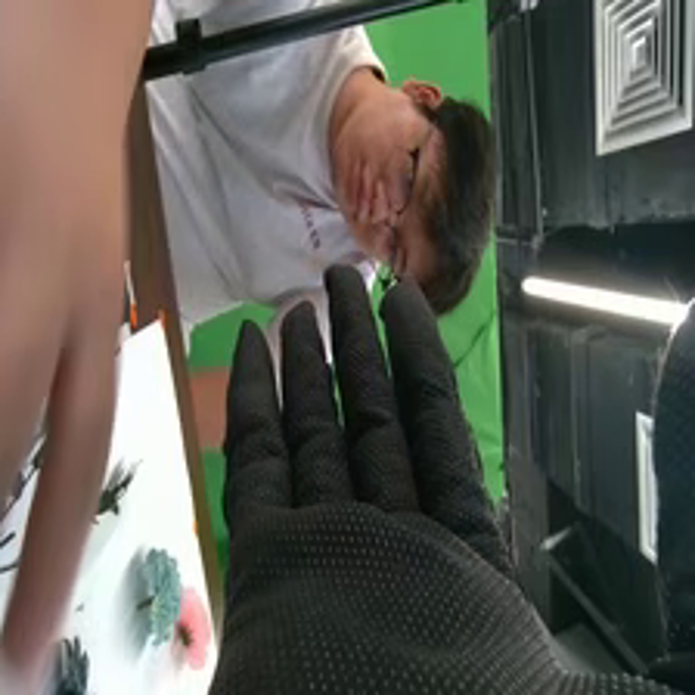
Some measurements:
how far apart the point at (184, 162) and the point at (190, 128)
Give it in meters.
0.03 meters

Find the pink flower and give the pixel.
(193, 628)

Point to the blue-green flower, then give the depth in meters.
(159, 594), 0.29 meters

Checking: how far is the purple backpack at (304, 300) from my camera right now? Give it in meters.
I don't see any purple backpack in this image.

please estimate depth for the point at (674, 203)
Give it in meters.
1.63 meters

